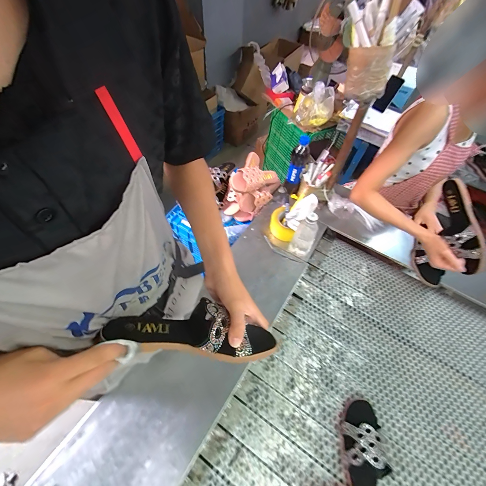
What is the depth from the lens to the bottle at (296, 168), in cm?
88.0
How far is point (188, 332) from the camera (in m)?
0.329
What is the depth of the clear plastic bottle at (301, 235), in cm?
73.1
